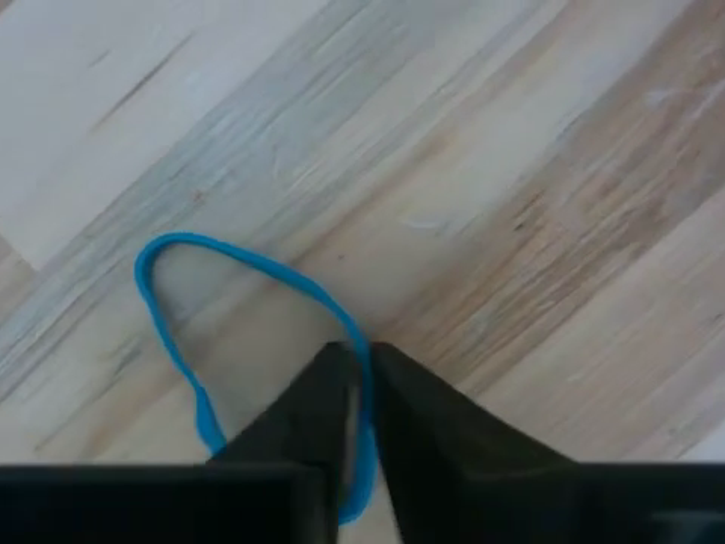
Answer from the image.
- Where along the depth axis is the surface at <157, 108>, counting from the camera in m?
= 0.091
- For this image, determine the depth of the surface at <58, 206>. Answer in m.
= 0.091
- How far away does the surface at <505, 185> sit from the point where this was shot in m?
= 0.101
